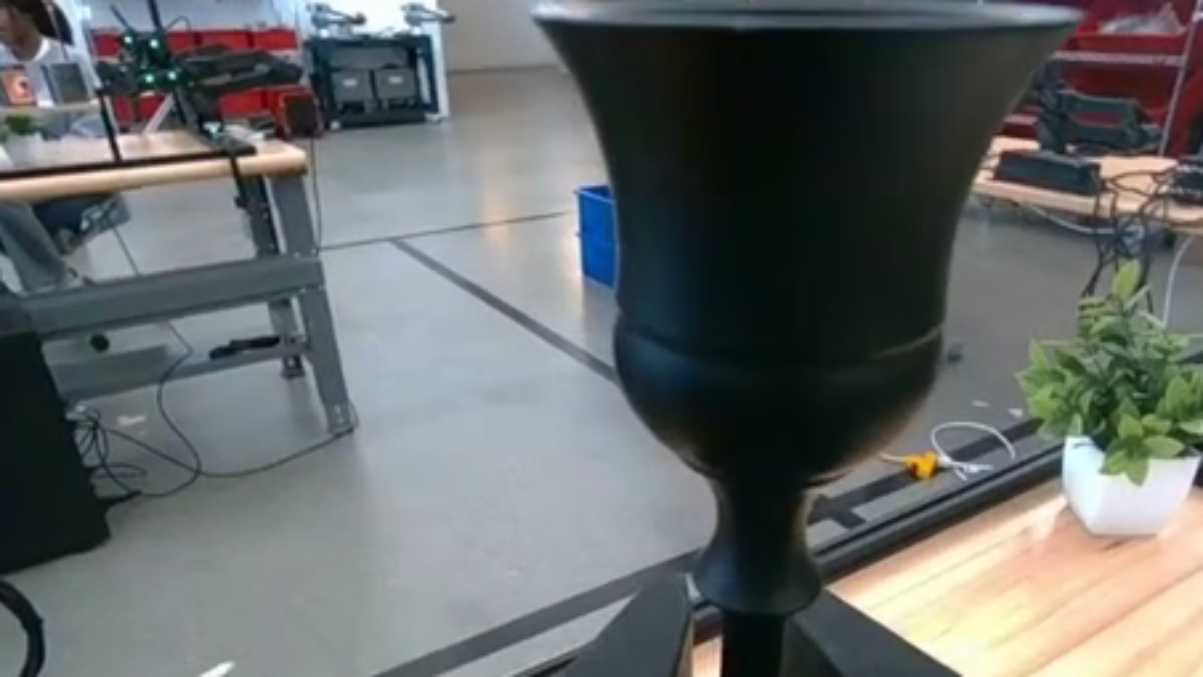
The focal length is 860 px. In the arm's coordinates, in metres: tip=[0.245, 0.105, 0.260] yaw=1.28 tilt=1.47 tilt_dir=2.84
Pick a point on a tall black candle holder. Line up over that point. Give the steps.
Tall black candle holder: at (798, 250)
Where the gripper would land: below the image
Gap right in the image ≈ -0.002 m
Gap up in the image ≈ -0.025 m, after correcting for the viewing angle (in raw pixels, the point is above the landing spot)
Image right, in the arm's axes = (cos(yaw), sin(yaw)) = (cos(1.28), sin(1.28)) = (0.287, 0.958)
Image up, in the arm's axes = (-sin(yaw), cos(yaw)) = (-0.958, 0.287)
Move = gap right × image right + gap up × image up = -0.002 × (0.287, 0.958) + (-0.025) × (-0.958, 0.287) = (0.023, -0.009) m
New position = tip + move = (0.245, 0.105) + (0.023, -0.009) = (0.268, 0.096) m
Distance to move = √(0.023² + (-0.009)²) = 0.025 m
Lined up before the move (within 0.02 m)? 0.025 ≥ 0.02, so no
